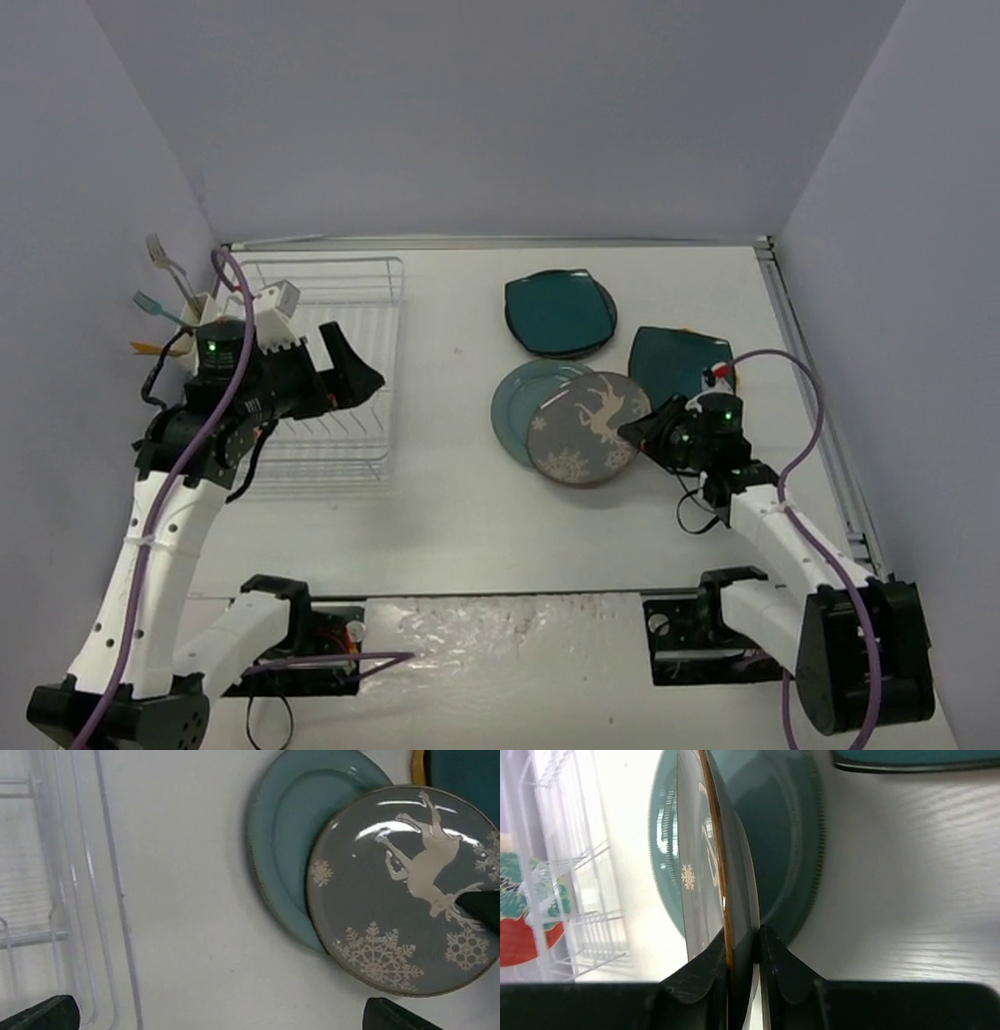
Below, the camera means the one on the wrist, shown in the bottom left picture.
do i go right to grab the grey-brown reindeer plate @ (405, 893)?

yep

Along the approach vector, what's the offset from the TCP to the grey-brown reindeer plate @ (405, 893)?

27.0 centimetres along the approach axis.

